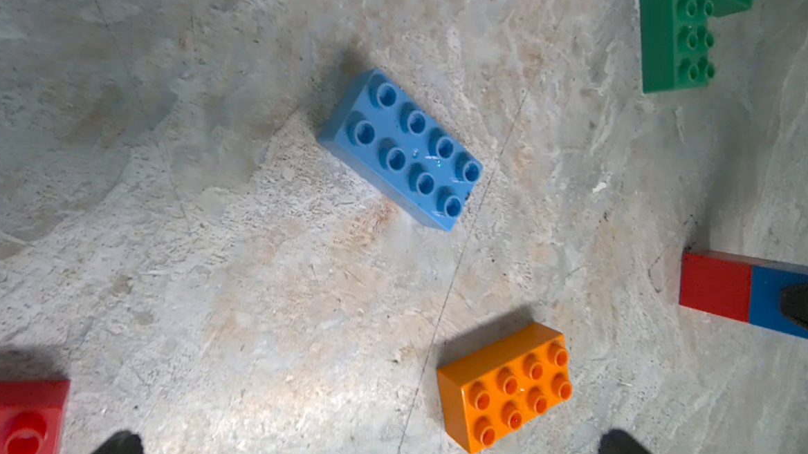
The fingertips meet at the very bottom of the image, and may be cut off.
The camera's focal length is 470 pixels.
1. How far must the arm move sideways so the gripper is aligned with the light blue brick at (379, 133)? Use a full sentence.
Lining my fingers up with the light blue brick at (379, 133) takes a sideways move of 0.4 cm right.
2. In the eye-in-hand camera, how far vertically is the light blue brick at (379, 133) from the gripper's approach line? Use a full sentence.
The up/down offset of the light blue brick at (379, 133) from the tool axis, in the gripper frame, is 2.4 cm up.
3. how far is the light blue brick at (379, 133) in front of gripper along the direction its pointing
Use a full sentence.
The remaining forward travel before the fingers are even with the light blue brick at (379, 133) is 10.4 cm.
